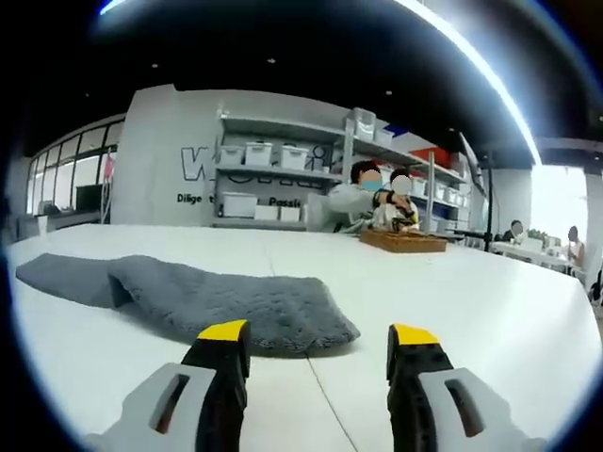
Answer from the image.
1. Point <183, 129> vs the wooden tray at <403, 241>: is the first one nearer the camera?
no
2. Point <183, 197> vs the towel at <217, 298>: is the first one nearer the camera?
no
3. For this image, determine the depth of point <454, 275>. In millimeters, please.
I'd say 409 mm.
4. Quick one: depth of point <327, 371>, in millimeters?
The camera is 134 mm from point <327, 371>.
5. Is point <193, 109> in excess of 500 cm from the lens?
no
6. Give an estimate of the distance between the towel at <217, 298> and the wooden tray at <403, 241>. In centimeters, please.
It comes to 62.0 cm.
